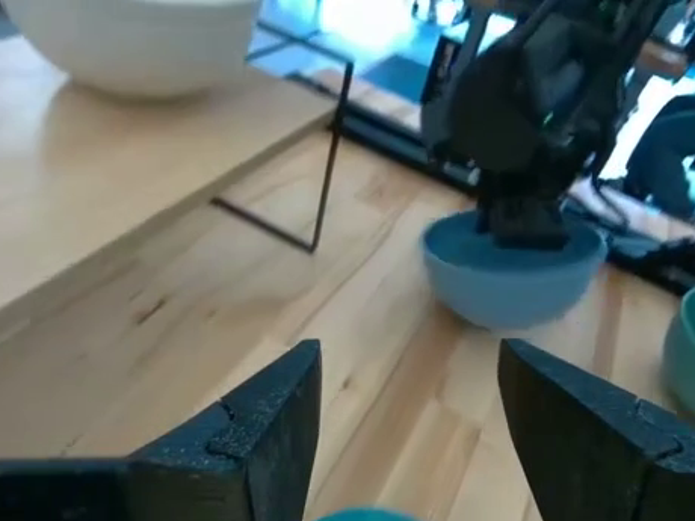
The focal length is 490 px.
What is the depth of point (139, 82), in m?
0.27
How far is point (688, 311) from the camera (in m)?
0.44
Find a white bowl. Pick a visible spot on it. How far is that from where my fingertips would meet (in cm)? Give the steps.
Where the fingertips would meet: pixel (412, 362), depth ≈ 11.0 cm
White bowl: pixel (139, 47), depth ≈ 25.2 cm
Forward = object depth - fingertip depth = 25.2 - 11.0 = 14.2 cm
Right of the fingertips ≈ -12.8 cm
Down from the fingertips ≈ -13.9 cm
Distance = √(forward² + right² + down²) = √(14.2² + (-12.8)² + (-13.9)²) = 23.6 cm
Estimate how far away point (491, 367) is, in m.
0.42
